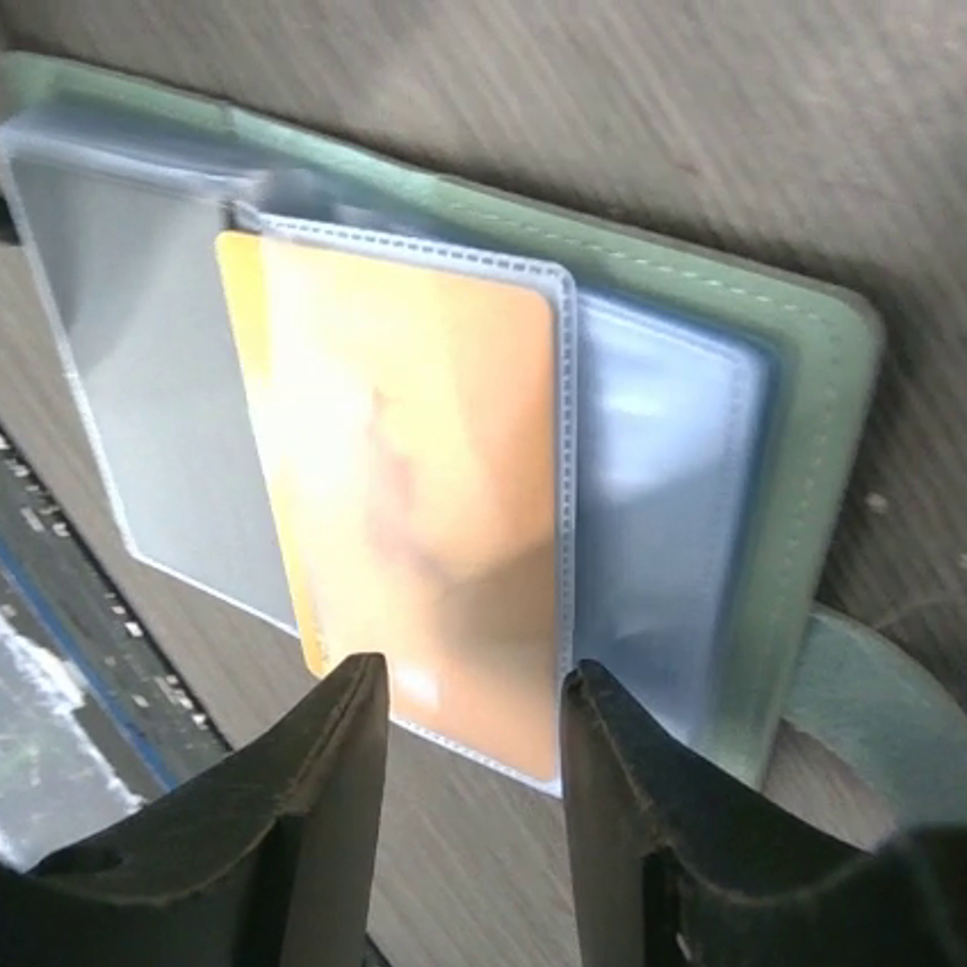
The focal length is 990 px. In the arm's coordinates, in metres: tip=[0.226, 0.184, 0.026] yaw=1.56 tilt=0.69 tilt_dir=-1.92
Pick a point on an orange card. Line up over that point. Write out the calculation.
Orange card: at (395, 354)
Going straight down, the gripper lands at: (491, 658)
Error right in the picture ≈ -0.015 m
Error up in the picture ≈ 0.047 m
Picture right, in the arm's axes = (cos(yaw), sin(yaw)) = (cos(1.56), sin(1.56)) = (0.011, 1.000)
Picture up, in the arm's axes = (-sin(yaw), cos(yaw)) = (-1.000, 0.011)
Move = error right × picture right + error up × picture up = -0.015 × (0.011, 1.000) + 0.047 × (-1.000, 0.011) = (-0.047, -0.014) m
Target = tip + move = (0.226, 0.184) + (-0.047, -0.014) = (0.179, 0.170) m
Length of the move = √((-0.047)² + (-0.014)²) = 0.049 m
Lined up to begin with (within 0.02 m)? 0.049 ≥ 0.02, so no
